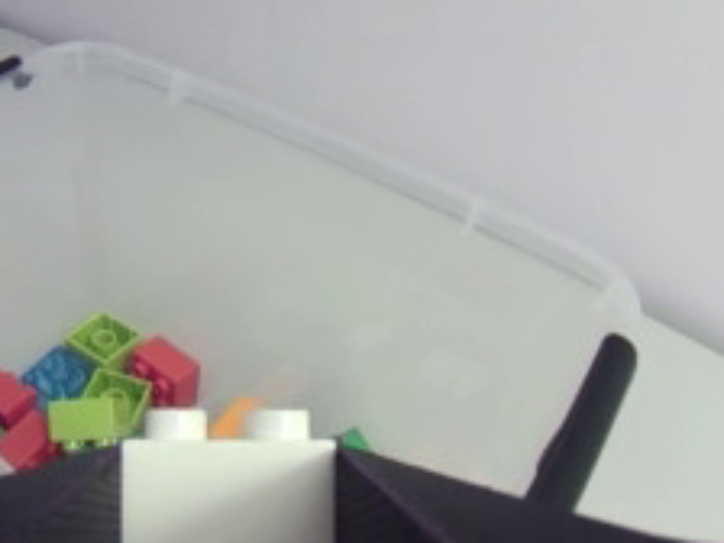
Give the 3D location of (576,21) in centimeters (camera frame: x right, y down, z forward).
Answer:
(14.6, -16.2, 45.2)

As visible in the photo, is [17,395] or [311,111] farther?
[311,111]

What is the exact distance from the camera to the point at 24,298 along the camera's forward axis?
0.350m

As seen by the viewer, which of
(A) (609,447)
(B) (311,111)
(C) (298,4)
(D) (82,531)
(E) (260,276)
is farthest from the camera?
(B) (311,111)

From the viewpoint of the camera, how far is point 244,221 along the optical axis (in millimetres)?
318

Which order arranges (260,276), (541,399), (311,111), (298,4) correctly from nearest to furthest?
(541,399) → (260,276) → (298,4) → (311,111)

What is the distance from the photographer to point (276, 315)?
33.3cm

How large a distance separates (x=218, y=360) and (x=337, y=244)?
0.109 meters

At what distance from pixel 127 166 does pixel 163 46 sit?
0.355 metres

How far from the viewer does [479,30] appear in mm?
490

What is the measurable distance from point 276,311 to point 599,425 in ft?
0.582

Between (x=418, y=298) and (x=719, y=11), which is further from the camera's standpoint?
(x=719, y=11)

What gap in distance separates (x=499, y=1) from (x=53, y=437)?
1.268ft

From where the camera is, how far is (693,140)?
0.451 meters

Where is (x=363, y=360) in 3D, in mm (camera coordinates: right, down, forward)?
(1, 38, 317)

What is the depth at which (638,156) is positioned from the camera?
478 millimetres

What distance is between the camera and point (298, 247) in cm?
30.9

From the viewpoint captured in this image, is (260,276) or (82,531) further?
(260,276)

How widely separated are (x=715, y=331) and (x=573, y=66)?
221 mm

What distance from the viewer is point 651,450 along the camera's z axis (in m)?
0.419

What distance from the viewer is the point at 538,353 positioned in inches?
10.69

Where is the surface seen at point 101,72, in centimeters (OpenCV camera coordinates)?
(-12.0, -9.5, 32.2)

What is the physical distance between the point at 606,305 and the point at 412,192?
83mm
